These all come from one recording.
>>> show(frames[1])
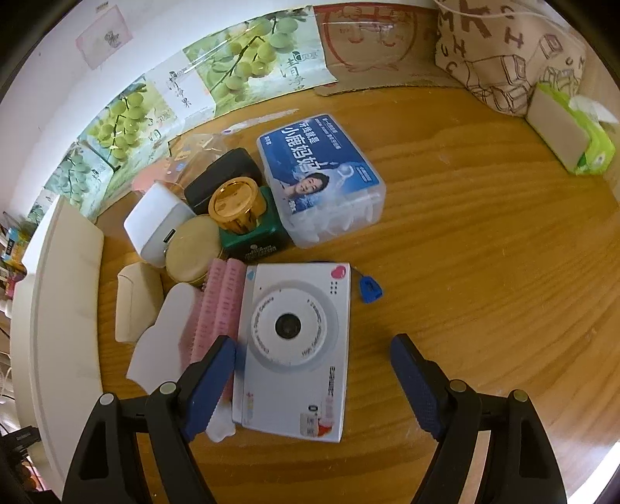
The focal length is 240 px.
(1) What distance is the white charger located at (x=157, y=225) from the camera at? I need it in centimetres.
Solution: 15 cm
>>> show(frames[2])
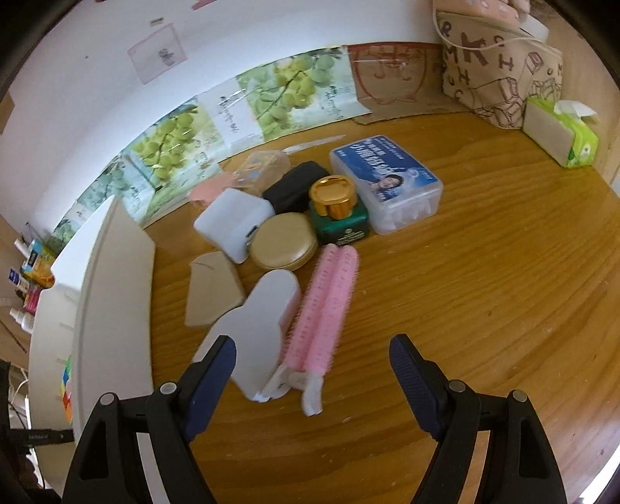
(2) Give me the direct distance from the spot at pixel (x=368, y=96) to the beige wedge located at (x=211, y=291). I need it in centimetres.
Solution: 35 cm
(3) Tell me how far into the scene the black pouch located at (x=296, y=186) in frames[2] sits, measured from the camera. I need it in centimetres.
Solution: 19 cm
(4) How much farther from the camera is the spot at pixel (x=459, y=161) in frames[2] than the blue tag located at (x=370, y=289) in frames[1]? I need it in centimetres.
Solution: 7 cm
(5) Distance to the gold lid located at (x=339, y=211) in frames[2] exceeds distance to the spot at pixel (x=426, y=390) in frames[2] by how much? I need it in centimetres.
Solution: 8 cm
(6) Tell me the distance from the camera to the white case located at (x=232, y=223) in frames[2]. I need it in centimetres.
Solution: 18 cm
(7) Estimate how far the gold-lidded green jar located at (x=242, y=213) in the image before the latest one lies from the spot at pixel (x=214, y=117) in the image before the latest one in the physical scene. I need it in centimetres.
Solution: 22 cm
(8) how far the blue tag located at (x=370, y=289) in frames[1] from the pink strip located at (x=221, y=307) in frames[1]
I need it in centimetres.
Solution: 8 cm
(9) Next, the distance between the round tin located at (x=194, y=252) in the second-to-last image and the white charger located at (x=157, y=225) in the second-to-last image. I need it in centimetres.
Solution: 4 cm
